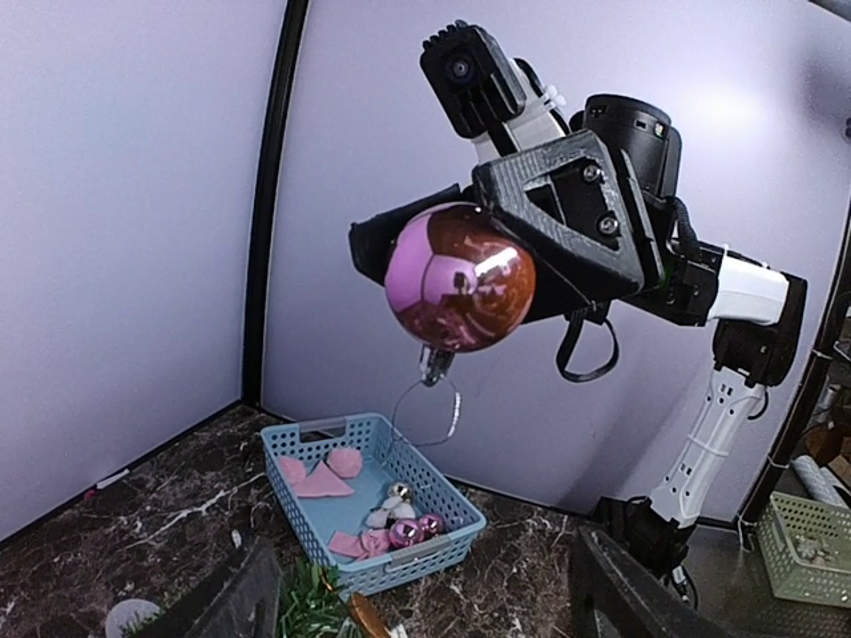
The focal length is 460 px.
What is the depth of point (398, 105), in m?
0.700
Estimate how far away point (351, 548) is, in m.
0.545
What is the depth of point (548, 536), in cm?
62.5
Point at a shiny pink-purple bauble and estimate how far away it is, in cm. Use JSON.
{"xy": [406, 532], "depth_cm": 55.6}
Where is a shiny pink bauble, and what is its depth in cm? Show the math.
Pixel: (459, 282)
Opposite edges: (402, 231), (510, 332)
Apparent size = sqrt((510 - 402)^2 + (332 - 231)^2) = 148 px
True size ≈ 4.6 cm
Distance = focal length * true size / apparent size = 460 * 4.6 / 148 = 14.3 cm
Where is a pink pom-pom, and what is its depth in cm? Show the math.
Pixel: (343, 459)
Opposite edges: (327, 463), (362, 463)
Apparent size = 362 - 327 = 35 px
True size ≈ 5.5 cm
Distance = focal length * true size / apparent size = 460 * 5.5 / 35 = 72.3 cm
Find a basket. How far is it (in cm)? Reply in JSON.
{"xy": [391, 461], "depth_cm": 71.0}
